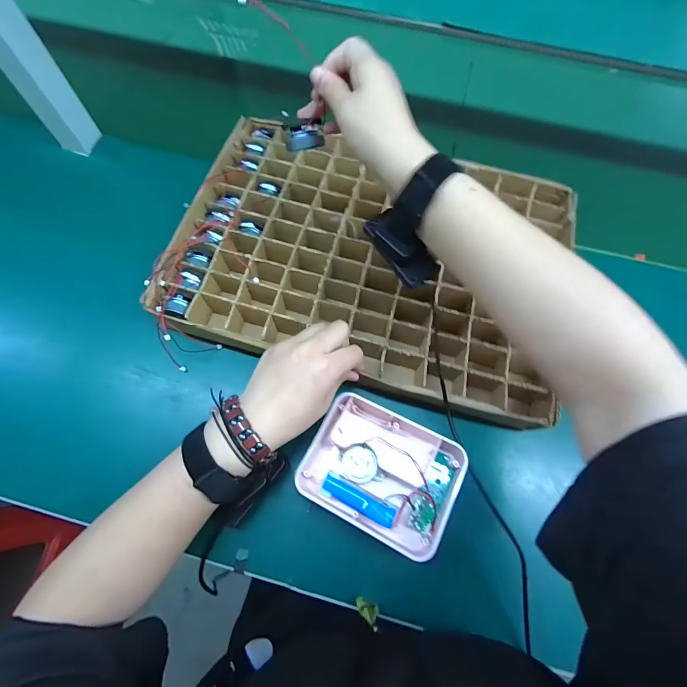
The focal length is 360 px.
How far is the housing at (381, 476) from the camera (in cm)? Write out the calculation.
Opposite edges: (312, 439), (450, 514)
Physical size ~ 14.3 cm
Size in the image = sqrt((450 - 312)**2 + (514 - 439)**2) = 157 px
Depth = focal length * physical size / size in the image = 360 * 14.3 / 157 = 32.8 cm
